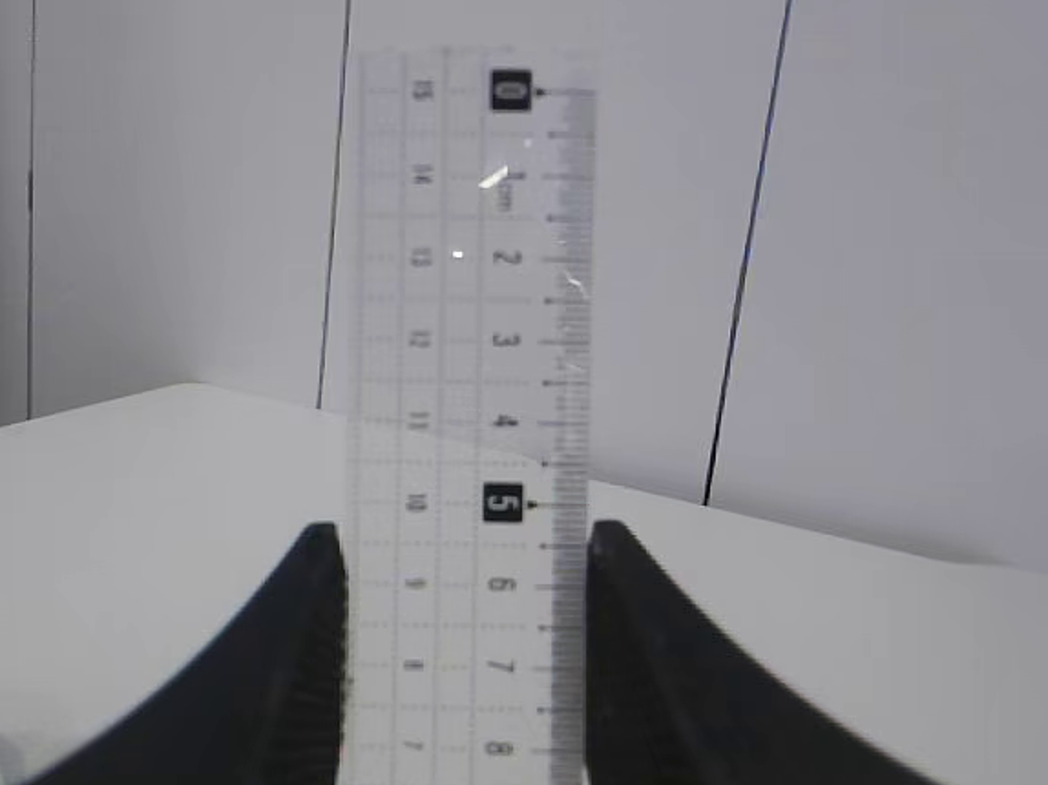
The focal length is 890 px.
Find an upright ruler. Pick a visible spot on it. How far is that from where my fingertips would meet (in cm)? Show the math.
Where the fingertips would meet: at (457, 546), depth ~ 12.1 cm
Upright ruler: at (468, 429), depth ~ 11.0 cm
Ahead = object depth - fingertip depth = 11.0 - 12.1 = -1.1 cm
Right of the fingertips ~ 0.1 cm
Down from the fingertips ~ -1.7 cm
Straight-line distance = sqrt(ahead**2 + right**2 + down**2) = sqrt((-1.1)**2 + 0.1**2 + (-1.7)**2) = 2.0 cm
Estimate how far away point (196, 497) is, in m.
0.672
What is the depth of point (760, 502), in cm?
77.1
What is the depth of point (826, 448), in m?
0.741
